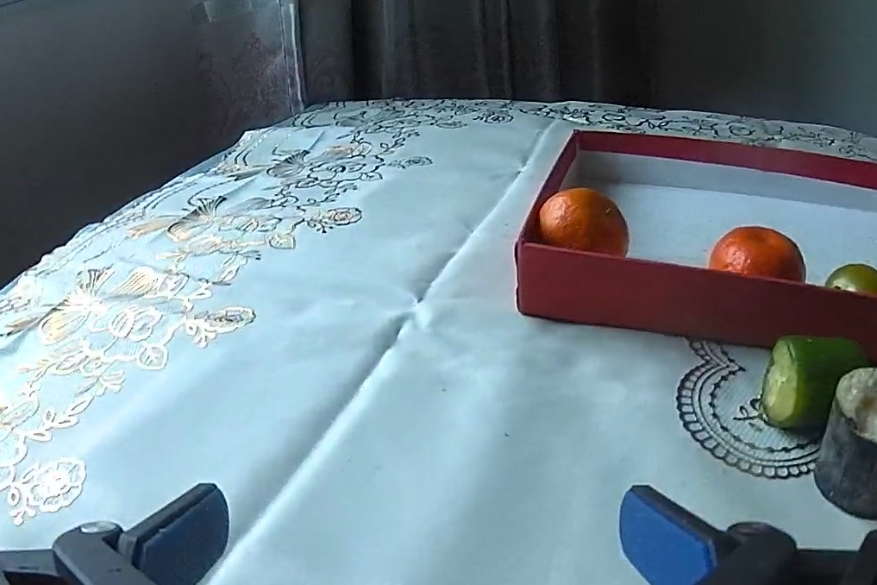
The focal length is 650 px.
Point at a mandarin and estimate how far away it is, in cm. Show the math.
Pixel: (574, 217)
Opposite edges: (538, 213), (627, 225)
Size in the image = √((627 − 538)² + (225 − 213)²) = 90 px
Actual size ≈ 4.1 cm
Distance from the camera = focal length × actual size ÷ size in the image = 650 × 4.1 ÷ 90 = 29.6 cm
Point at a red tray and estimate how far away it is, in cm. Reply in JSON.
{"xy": [680, 191], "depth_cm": 38.4}
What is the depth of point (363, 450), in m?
0.21
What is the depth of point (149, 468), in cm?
21.1
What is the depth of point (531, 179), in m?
0.42
